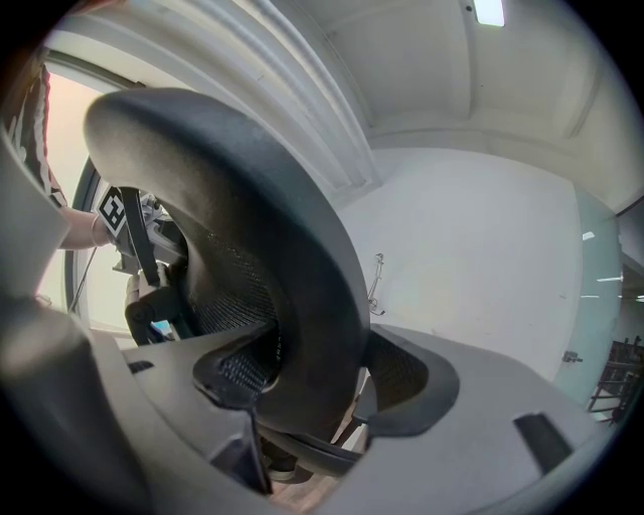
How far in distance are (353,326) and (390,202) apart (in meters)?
1.488

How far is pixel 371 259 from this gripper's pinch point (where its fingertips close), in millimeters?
1284

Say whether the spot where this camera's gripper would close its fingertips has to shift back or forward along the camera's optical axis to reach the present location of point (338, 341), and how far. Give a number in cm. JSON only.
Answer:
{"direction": "back", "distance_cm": 2.9}

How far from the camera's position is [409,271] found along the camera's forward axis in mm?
1111

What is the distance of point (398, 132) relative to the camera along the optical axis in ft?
5.071

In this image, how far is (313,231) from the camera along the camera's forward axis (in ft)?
0.208

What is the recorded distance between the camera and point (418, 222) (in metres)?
1.147

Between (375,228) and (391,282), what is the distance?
50.4 cm

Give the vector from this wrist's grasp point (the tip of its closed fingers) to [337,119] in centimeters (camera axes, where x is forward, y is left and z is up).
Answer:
(72.8, -10.8, 97.6)

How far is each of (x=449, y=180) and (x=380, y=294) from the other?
1.189 m

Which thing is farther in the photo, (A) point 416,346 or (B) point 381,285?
(B) point 381,285

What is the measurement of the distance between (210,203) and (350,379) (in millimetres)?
128

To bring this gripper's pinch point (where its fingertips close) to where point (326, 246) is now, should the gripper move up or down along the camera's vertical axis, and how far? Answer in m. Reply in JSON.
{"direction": "up", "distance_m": 0.056}

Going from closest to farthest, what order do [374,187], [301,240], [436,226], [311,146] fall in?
[301,240]
[436,226]
[311,146]
[374,187]

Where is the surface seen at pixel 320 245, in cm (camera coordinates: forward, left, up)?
(6.5, 0.1, 0.3)

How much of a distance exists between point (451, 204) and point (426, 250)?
1.523 ft

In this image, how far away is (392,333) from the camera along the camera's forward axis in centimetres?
8.4

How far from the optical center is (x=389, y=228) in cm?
127.7

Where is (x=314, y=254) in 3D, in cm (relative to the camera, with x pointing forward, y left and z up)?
(6.5, 0.4, 0.0)

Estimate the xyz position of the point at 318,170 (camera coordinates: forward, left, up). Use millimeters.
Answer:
(1431, 45, 851)

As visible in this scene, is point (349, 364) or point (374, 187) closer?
point (349, 364)

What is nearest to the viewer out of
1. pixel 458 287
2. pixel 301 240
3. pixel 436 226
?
pixel 301 240

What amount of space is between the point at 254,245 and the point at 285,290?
0.025 metres

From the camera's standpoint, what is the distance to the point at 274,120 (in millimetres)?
889

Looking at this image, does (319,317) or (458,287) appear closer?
(319,317)

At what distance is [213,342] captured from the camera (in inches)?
2.49

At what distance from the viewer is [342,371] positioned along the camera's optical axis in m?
0.082
